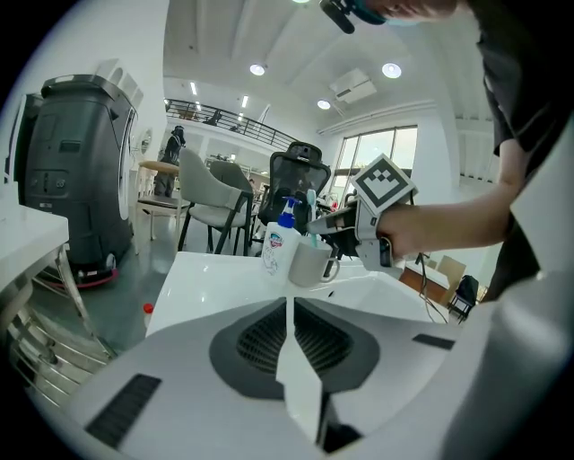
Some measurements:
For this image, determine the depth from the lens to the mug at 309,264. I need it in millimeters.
264

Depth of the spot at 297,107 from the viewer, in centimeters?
479.1

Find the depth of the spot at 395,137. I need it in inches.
130.2

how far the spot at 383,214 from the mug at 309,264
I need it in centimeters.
16.2

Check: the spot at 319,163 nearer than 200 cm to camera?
yes

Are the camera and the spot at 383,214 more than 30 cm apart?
no

